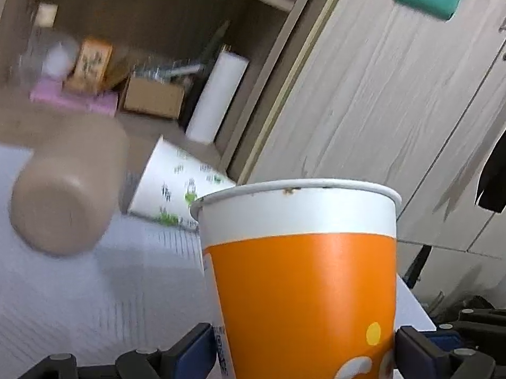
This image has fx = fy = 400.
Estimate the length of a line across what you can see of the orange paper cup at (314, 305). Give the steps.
True size ≈ 6.2 cm
Edge pixels: (213, 324), (395, 290)
Apparent size = √((395 − 213)² + (324 − 290)²) = 185 px
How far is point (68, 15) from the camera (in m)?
0.64
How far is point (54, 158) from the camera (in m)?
0.21
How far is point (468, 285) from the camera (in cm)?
128.9
